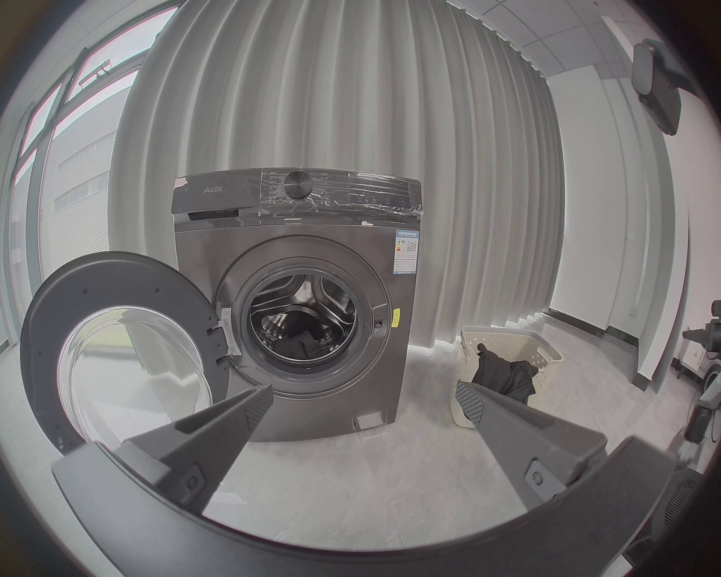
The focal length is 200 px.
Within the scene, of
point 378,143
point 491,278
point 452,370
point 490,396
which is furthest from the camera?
point 491,278

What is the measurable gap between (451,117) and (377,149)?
52.9 cm

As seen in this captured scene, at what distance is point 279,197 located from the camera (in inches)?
14.22

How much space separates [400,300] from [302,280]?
1.247 feet

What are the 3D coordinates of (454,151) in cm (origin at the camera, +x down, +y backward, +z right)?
(-73.0, -84.8, 50.4)

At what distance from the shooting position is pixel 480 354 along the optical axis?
545mm

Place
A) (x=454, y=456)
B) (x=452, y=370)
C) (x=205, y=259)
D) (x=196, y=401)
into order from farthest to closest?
(x=452, y=370) → (x=454, y=456) → (x=205, y=259) → (x=196, y=401)

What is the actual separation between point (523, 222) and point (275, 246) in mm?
1691

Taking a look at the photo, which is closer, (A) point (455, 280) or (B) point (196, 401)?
(B) point (196, 401)

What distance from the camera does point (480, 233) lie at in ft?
3.634

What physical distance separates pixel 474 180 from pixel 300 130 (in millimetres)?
964

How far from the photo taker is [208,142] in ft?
1.809

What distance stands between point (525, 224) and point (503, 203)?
32.5 centimetres

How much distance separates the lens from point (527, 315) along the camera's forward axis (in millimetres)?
1540

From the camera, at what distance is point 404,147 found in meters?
0.814

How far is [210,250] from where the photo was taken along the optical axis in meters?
0.357

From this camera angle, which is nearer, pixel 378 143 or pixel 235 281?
pixel 235 281

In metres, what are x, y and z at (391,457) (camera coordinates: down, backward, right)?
(0.579, -0.533, 0.107)

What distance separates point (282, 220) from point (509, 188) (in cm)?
146.7

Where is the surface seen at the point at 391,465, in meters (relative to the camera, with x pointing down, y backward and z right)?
(0.587, -0.503, 0.105)

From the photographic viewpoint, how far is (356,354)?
1.735 feet

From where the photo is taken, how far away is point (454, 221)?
1041 mm

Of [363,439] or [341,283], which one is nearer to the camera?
[341,283]
